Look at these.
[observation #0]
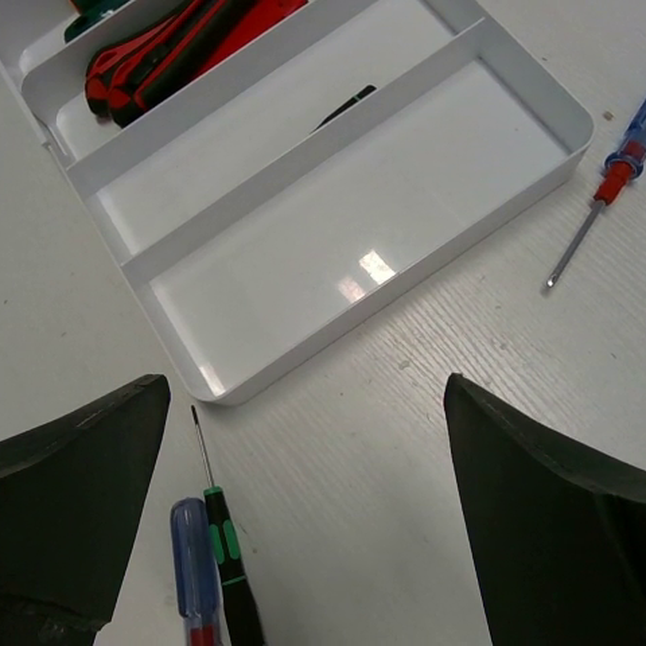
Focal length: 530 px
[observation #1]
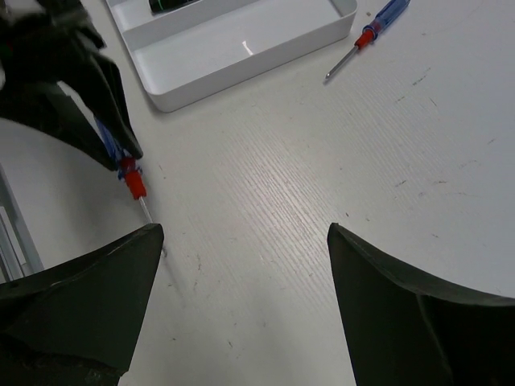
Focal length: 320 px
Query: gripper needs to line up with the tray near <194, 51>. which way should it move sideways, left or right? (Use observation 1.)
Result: left
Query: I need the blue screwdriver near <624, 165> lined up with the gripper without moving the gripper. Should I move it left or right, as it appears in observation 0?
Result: left
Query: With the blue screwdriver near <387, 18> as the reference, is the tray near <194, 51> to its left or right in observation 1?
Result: left
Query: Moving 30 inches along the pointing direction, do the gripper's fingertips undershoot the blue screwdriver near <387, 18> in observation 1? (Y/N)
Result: N
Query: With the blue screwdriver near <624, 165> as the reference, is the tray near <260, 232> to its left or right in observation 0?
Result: left
